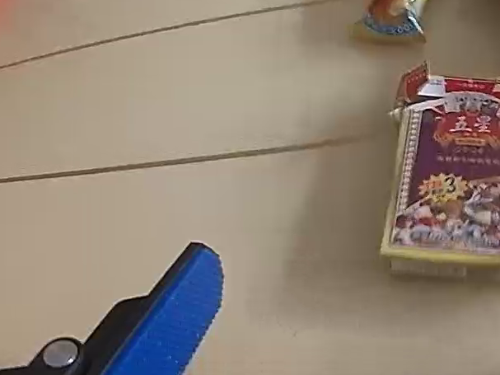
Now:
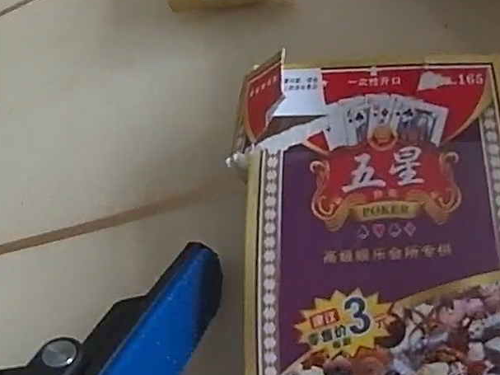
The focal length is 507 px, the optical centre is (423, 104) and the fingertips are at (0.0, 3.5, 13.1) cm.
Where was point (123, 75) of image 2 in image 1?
[316, 71]
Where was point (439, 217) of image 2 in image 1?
[496, 147]
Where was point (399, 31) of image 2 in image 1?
[486, 65]
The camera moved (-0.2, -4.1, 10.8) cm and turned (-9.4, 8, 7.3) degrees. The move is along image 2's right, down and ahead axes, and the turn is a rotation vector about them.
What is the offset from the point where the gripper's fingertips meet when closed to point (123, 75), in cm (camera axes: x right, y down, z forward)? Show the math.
In image 1: (316, 71)
Lens distortion: too large to triangulate
Depth ~ 13.9 cm
Right of the camera ~ -9.4 cm
Down from the camera ~ -0.9 cm
From the fingertips = (right, down, depth) - fingertips = (-9.4, -0.9, 13.9) - (0.0, 3.5, 13.1) = (-9.4, -4.4, 0.8) cm
Between the fingers? no
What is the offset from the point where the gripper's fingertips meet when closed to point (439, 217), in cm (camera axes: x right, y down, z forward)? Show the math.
In image 1: (496, 147)
Lens distortion: small
Without the rotation = (496, 147) rotated by (9.4, -8, -7.3) degrees = (424, 59)
Shift in y = 59 - 217 = -158 px
Pixels from centre = 59 - 104 = -45 px
Depth = (focal length * move down - pixels from centre * move ahead) / shift = (507 * (-4.1) - (-45) * 10.8) / (-158) = (-2078.7 - (-486)) / (-158) = -1592.7 / (-158) = 10.1 cm
Right of the camera = (x - centre x) * depth / focal length = (439 - 423) * 10.1 / 507 = 0.3 cm
Down from the camera = (y - centre y) * depth / focal length = (217 - 104) * 10.1 / 507 = 2.3 cm
From the fingertips = (right, down, depth) - fingertips = (0.3, 2.3, 10.1) - (0.0, 3.5, 13.1) = (0.3, -1.2, -3.0) cm
Between the fingers? no
